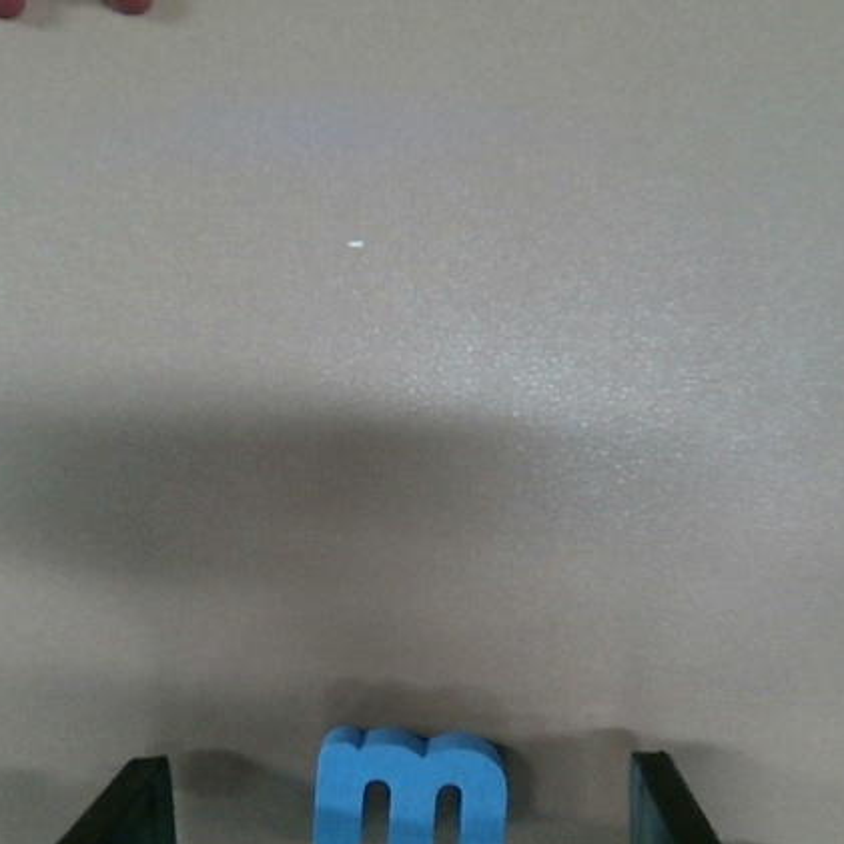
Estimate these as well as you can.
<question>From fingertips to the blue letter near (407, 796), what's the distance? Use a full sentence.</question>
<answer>The blue letter near (407, 796) lies roughly 2.3 cm from the fingertips.</answer>
